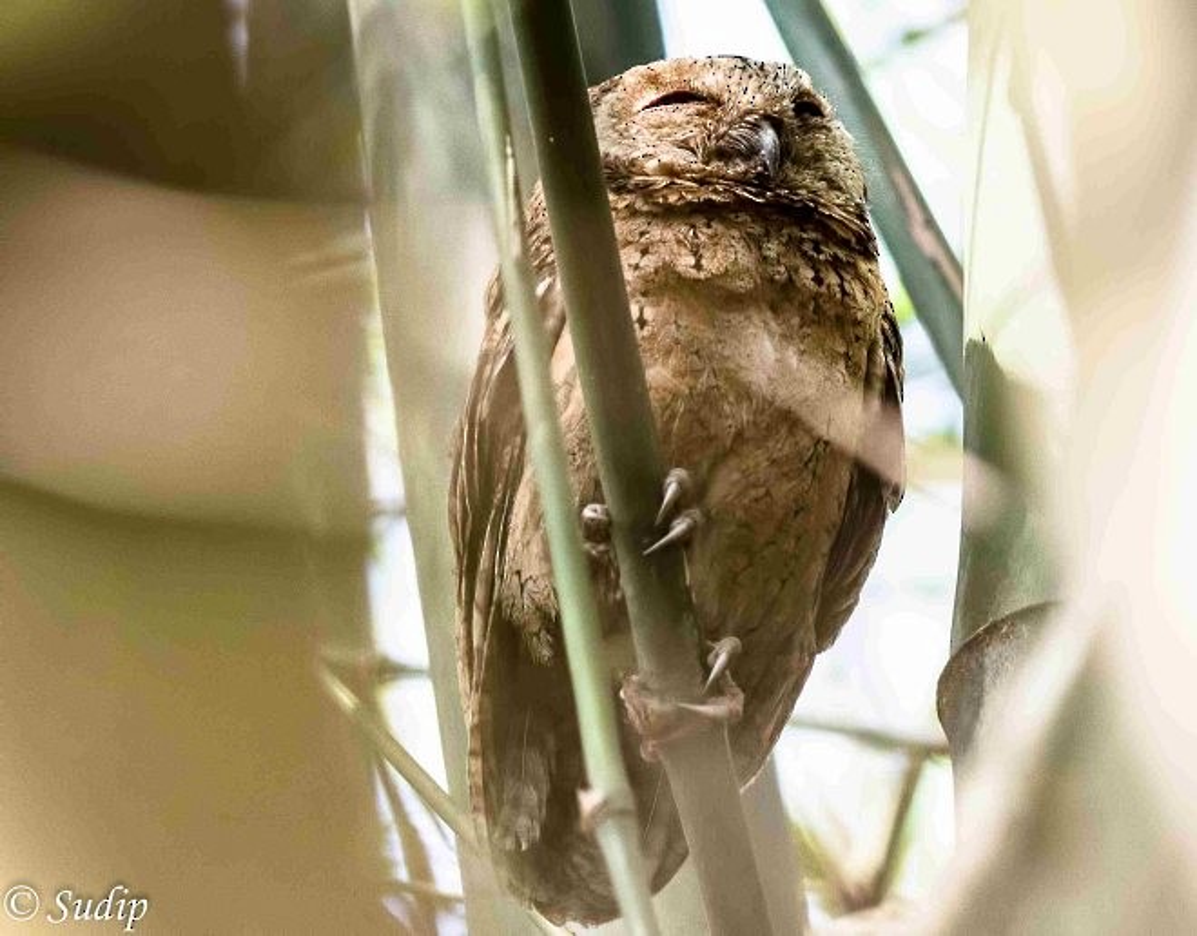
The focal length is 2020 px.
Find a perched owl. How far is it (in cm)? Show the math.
Pixel: (726, 421)
Edges: (544, 915), (791, 66)
Span in pixels = √((791 - 544)² + (915 - 66)²) = 884 px
Real span ≈ 21.0 cm
Distance = focal length · real span / span in pixels = 2020 · 21.0 / 884 = 48.0 cm
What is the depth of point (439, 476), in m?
0.467
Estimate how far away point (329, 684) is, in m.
0.450
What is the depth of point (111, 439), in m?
0.457
